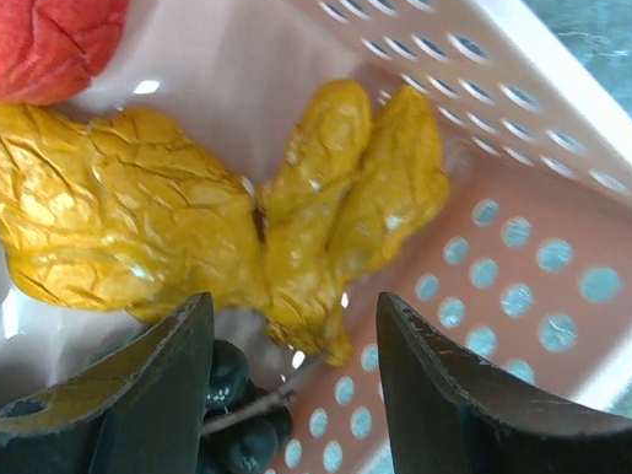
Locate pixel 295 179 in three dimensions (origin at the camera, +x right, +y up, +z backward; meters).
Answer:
(-0.006, 0.015, -0.143)

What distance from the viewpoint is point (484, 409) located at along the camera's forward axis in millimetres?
70

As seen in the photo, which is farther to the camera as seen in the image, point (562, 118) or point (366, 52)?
point (366, 52)

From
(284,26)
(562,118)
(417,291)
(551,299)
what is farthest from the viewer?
(417,291)

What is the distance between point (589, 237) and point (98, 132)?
12.1 cm

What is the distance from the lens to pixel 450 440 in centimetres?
7.6

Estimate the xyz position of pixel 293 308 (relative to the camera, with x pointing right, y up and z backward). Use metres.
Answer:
(-0.006, -0.020, -0.150)

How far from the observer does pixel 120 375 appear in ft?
0.286

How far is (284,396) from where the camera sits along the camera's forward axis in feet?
0.589

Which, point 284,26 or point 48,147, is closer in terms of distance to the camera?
point 48,147

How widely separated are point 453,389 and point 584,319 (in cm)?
5.5

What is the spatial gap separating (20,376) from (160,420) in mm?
101

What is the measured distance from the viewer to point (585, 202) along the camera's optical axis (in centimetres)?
13.1

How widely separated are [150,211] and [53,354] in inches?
2.71

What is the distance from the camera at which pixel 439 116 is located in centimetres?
15.5

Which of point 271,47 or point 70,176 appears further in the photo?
point 271,47

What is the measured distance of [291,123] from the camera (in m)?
0.158

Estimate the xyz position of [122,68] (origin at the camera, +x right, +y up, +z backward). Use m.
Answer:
(-0.052, 0.045, -0.141)

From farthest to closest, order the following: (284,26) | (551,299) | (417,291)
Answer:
(417,291) → (284,26) → (551,299)

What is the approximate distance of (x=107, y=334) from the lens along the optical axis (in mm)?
167

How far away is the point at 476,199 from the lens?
0.542 ft

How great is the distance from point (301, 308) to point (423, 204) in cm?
4.5

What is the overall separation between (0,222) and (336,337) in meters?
0.094
